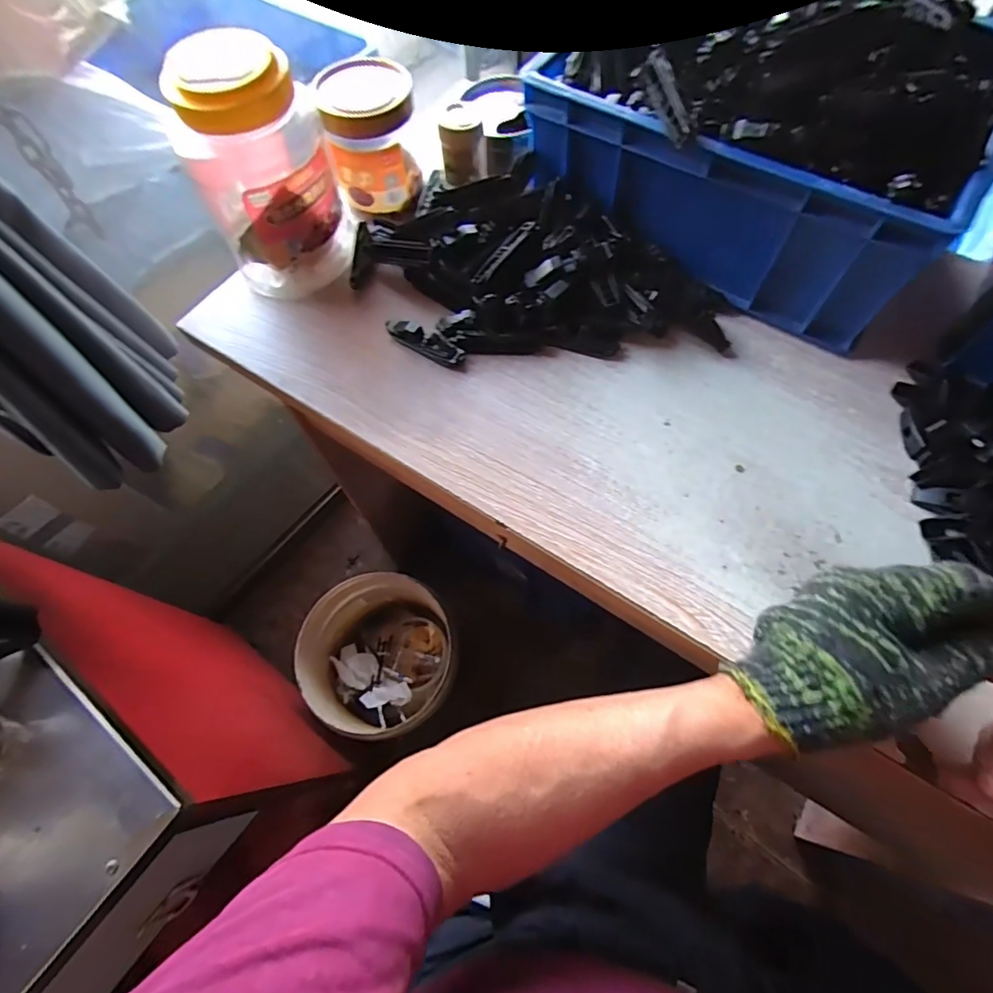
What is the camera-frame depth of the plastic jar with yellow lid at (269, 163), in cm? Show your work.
Edges: (197, 32), (325, 288)
Real span parallel to the image plane ≈ 23.8 cm
Apparent span = √((325 − 197)² + (288 − 32)²) = 286 px
Focal length ≈ 520 px
Depth = focal length × real span / apparent span = 520 × 23.8 / 286 = 43.3 cm
